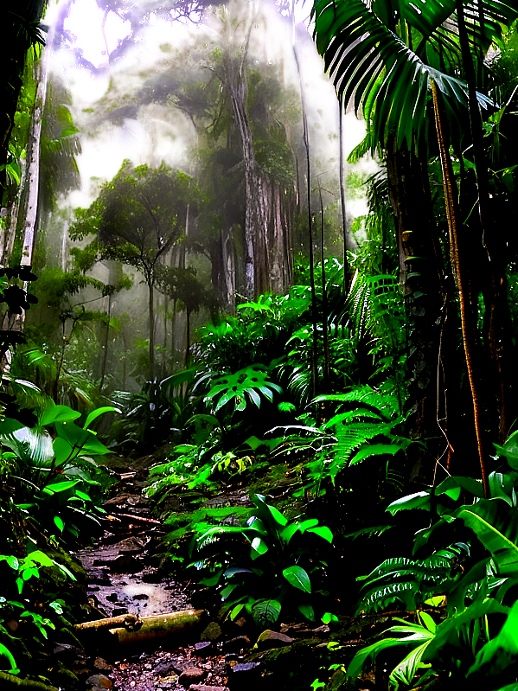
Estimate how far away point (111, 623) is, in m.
2.504
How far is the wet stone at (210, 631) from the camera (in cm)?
254.1
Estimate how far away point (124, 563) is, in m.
3.659
